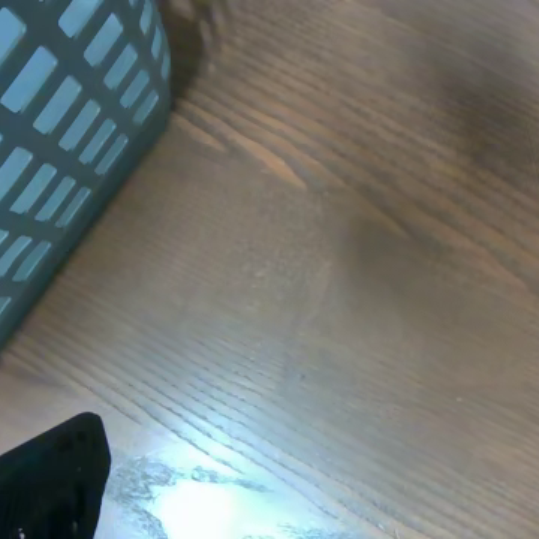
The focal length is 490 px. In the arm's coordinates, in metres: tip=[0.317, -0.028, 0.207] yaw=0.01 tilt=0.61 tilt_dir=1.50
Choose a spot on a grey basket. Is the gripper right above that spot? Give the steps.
Grey basket: at (11, 90)
Going straight down, the gripper lands at: (315, 376)
Error right in the image: about -0.115 m
Error up in the image: about 0.110 m
Image right, in the arm's axes = (cos(yaw), sin(yaw)) = (cos(0.01), sin(0.01)) = (1.000, 0.010)
Image up, in the arm's axes = (-sin(yaw), cos(yaw)) = (-0.010, 1.000)
Move = error right * image right + error up * image up = -0.115 * (1.000, 0.010) + 0.110 * (-0.010, 1.000) = (-0.116, 0.109) m
New position = tip + move = (0.317, -0.028) + (-0.116, 0.109) = (0.201, 0.081) m
Distance to move = sqrt((-0.116)^2 + 0.109^2) = 0.159 m
Lined up (within 0.02 m)? 0.159 >= 0.02, so no
